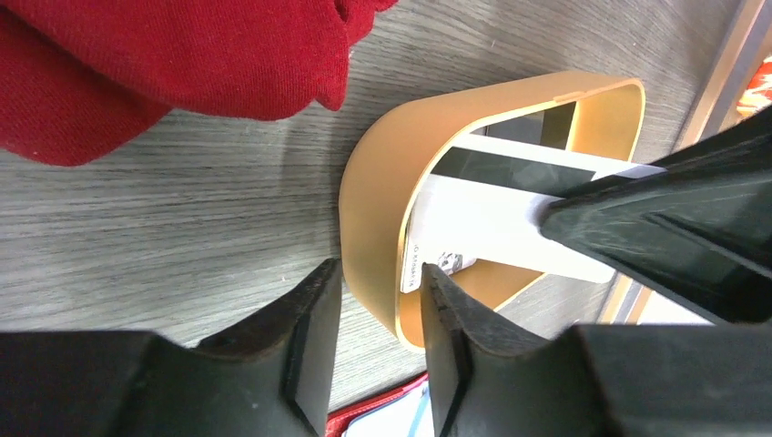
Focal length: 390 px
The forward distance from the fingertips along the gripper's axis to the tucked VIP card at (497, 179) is 0.027 metres.
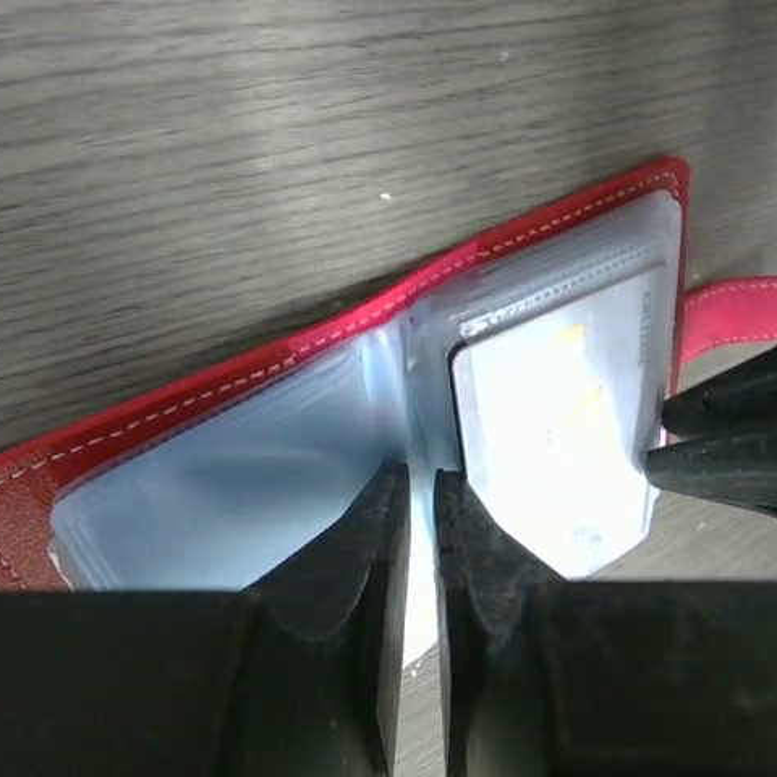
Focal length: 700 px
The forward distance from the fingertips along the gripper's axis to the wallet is 0.007 metres.
